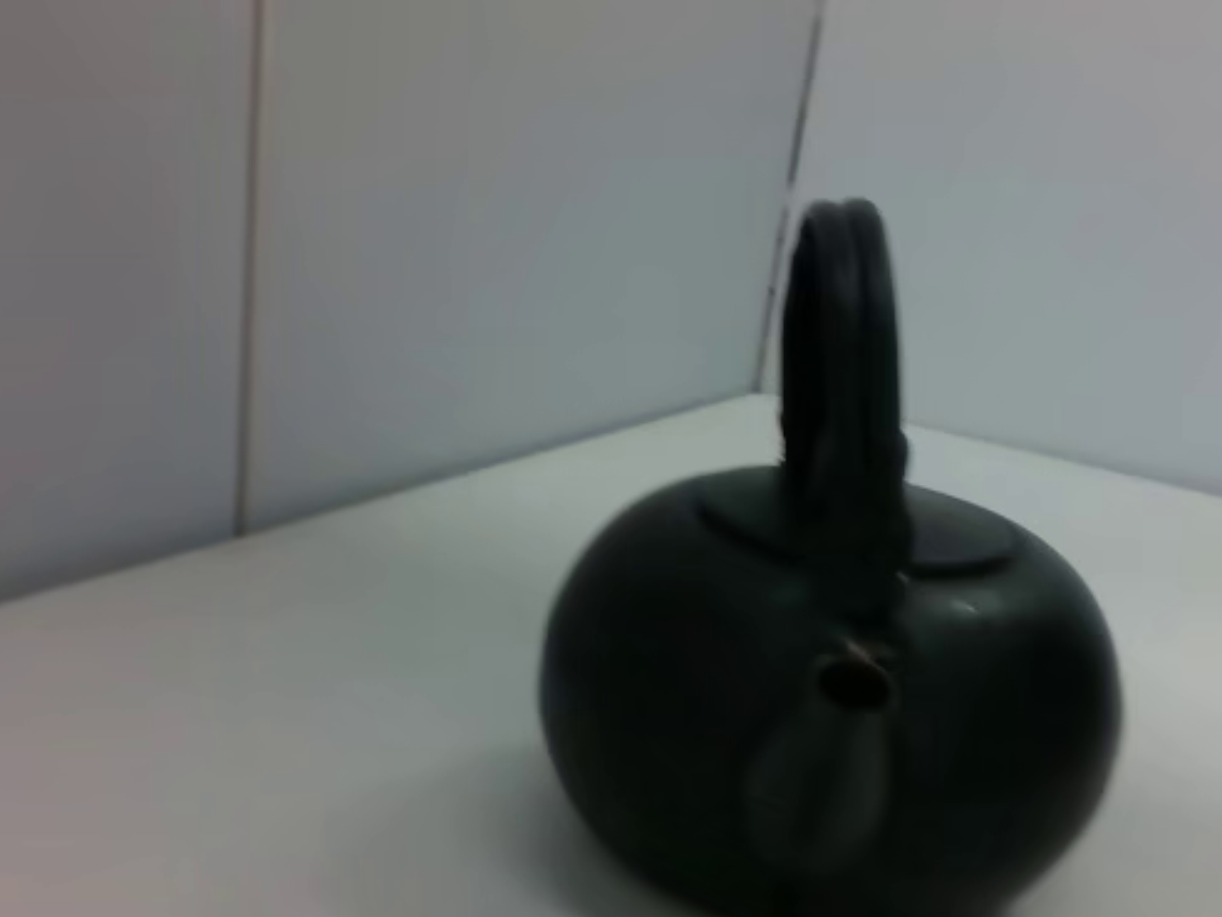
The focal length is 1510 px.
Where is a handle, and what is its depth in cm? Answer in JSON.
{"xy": [843, 469], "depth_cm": 29.9}
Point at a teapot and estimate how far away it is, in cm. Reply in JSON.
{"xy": [834, 707], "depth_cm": 24.4}
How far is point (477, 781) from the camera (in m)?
0.389
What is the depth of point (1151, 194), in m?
0.746
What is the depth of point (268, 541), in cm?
53.9
